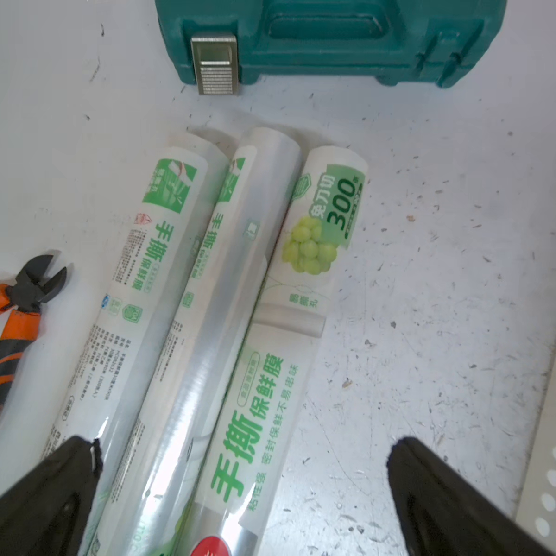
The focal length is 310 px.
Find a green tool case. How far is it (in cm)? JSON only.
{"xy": [329, 42], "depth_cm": 22.6}
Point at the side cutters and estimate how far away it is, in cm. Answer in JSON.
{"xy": [25, 295], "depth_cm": 22.2}
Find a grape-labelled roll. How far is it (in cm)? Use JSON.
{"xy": [285, 337], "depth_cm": 18.7}
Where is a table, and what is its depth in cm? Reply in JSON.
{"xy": [450, 288], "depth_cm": 24.0}
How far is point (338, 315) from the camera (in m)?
0.237
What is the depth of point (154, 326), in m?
0.194
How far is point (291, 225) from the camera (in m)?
0.202
